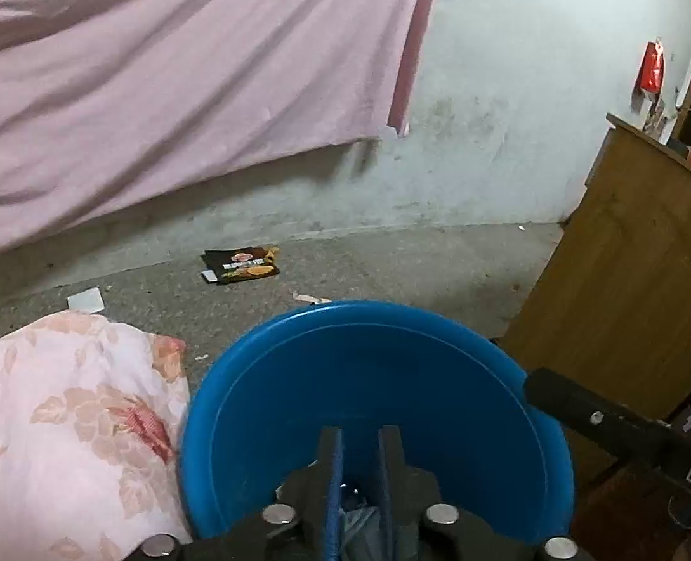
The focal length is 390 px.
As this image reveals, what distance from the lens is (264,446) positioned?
0.318 metres

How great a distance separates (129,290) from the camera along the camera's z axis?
0.926 m

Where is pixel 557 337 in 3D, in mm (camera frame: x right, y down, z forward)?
(416, 100, 680)

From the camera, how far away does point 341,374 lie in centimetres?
34.7

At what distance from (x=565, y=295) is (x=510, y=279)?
2.603 ft

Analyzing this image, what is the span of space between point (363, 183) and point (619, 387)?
969 millimetres

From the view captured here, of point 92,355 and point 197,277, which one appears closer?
point 92,355

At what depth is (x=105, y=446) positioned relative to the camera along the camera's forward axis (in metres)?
0.154

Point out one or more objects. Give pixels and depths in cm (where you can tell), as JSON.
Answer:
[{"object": "pink sheet", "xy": [112, 77], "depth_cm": 63.7}, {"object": "blue plastic basin", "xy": [290, 394], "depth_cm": 32.4}, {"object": "wooden cabinet", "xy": [645, 286], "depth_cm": 51.2}, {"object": "flowered quilt", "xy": [4, 445]}]

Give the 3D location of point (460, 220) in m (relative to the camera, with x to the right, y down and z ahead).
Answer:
(0.496, -0.272, 1.643)

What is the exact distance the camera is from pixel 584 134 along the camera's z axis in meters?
1.720

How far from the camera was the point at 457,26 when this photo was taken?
1024 millimetres

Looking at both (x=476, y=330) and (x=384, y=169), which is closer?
(x=476, y=330)

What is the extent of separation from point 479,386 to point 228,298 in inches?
31.53

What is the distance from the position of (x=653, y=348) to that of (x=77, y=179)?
3.820ft

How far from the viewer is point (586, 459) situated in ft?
1.955

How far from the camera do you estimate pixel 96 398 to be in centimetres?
17.9

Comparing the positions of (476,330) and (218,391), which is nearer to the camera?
(218,391)
